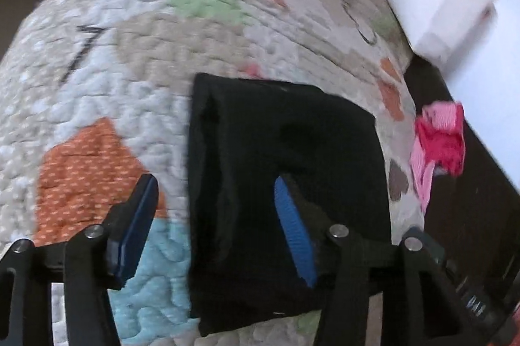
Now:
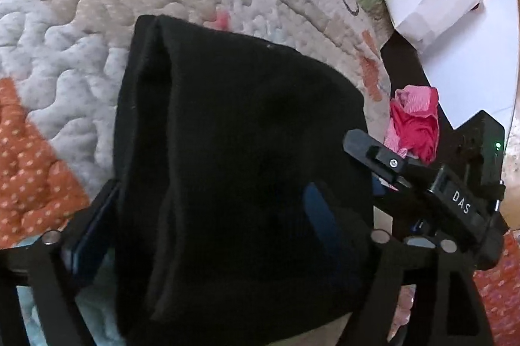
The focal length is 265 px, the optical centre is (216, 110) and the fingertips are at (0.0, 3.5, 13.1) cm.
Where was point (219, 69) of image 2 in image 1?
[250, 106]
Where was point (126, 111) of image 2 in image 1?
[194, 141]
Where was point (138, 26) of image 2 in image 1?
[195, 83]
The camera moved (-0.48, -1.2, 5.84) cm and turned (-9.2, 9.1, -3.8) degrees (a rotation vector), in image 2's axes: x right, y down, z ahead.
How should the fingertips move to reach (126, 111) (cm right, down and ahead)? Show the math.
Match in image 1: (194, 141)
Lens distortion: too large to triangulate
Estimated depth ≈ 11.5 cm
Right of the camera ≈ -4.1 cm
Down from the camera ≈ 0.1 cm
Offset = (right, down, depth) - fingertips = (-4.1, 0.1, 11.5) - (0.0, 3.5, 13.1) = (-4.1, -3.4, -1.6) cm
Is that point where the fingertips would close? no
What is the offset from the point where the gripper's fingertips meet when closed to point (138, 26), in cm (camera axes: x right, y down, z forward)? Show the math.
Match in image 1: (195, 83)
Lens distortion: too large to triangulate
Estimated depth ≈ 12.8 cm
Right of the camera ≈ -4.1 cm
Down from the camera ≈ -4.4 cm
Offset = (right, down, depth) - fingertips = (-4.1, -4.4, 12.8) - (0.0, 3.5, 13.1) = (-4.1, -7.9, -0.3) cm
Is that point where the fingertips would close? no
